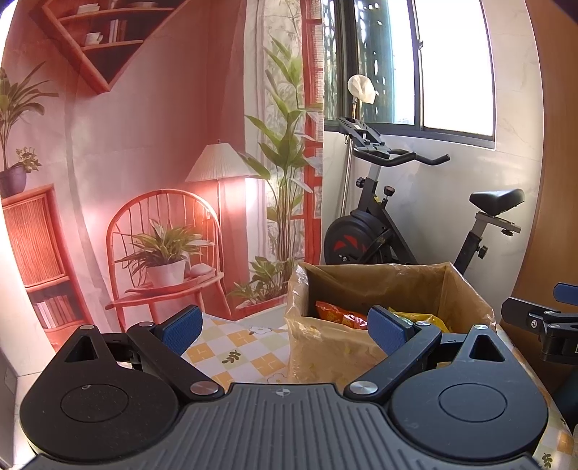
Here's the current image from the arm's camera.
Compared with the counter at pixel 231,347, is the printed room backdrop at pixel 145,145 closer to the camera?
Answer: No.
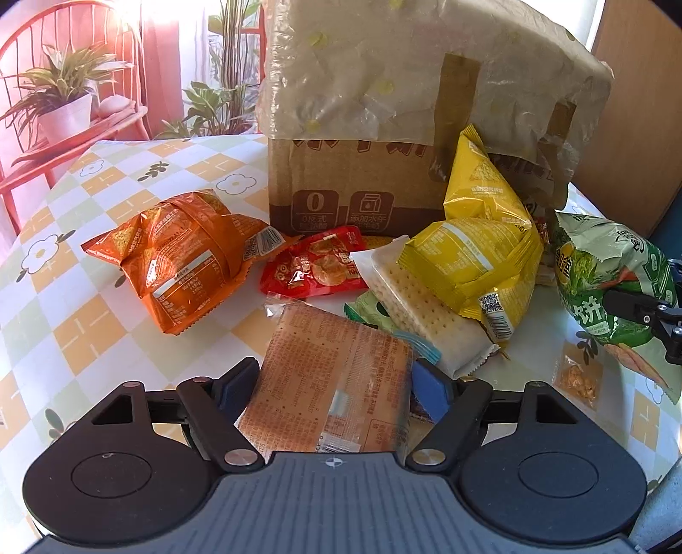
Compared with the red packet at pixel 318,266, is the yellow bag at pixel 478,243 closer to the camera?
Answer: Yes.
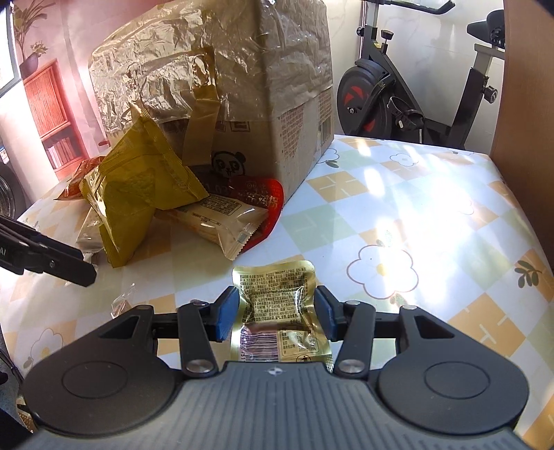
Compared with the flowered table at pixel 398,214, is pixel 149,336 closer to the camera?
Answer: Yes.
